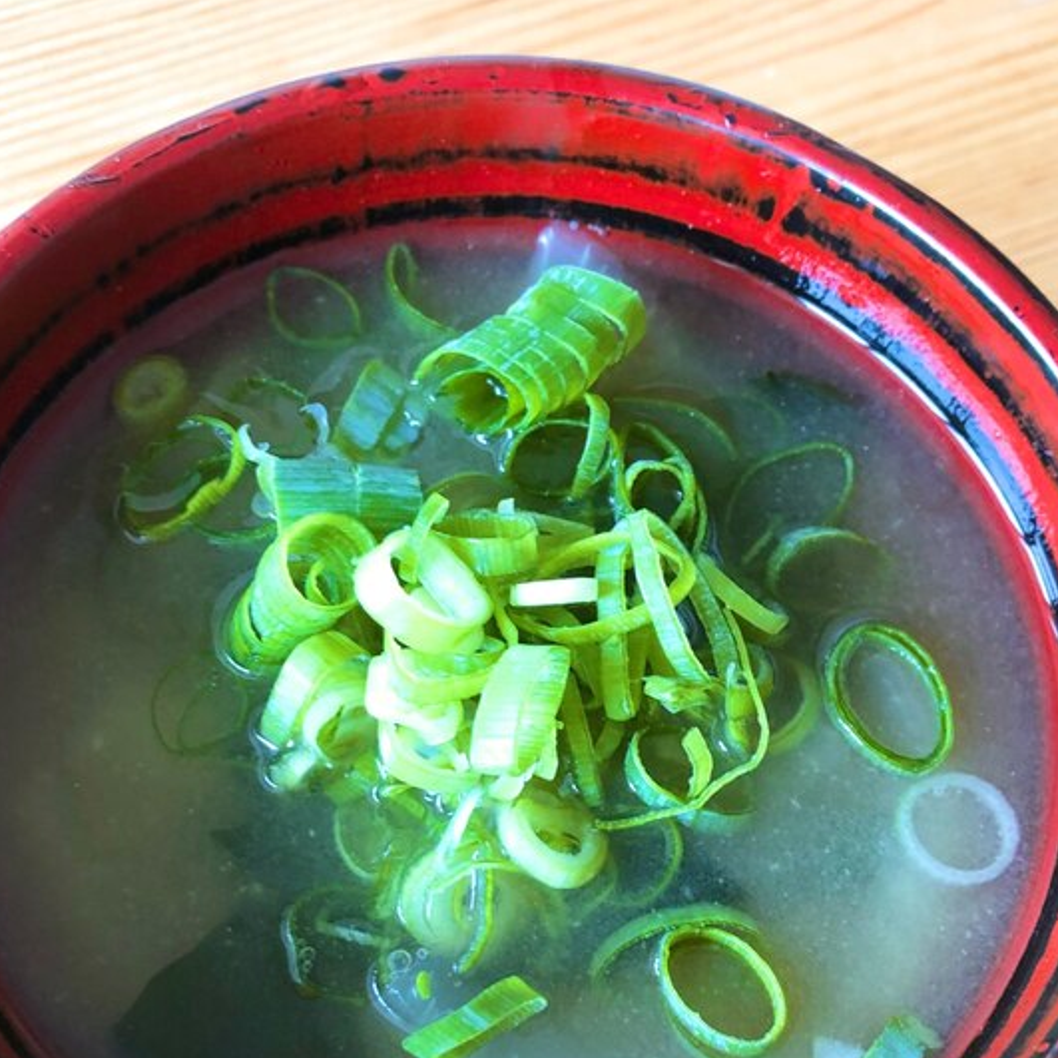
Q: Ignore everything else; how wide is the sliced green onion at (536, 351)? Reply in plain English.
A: 1.0 centimeters wide.
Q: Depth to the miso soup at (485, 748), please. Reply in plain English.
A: It's roughly 18.0 centimeters from the lens.
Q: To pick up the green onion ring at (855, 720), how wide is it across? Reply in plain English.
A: Roughly 1.0 centimeters.
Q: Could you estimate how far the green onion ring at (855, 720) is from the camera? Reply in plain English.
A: Depth: 19.5 centimeters.
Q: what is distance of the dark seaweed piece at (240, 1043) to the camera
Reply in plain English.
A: Estimated at 18.2 centimeters.
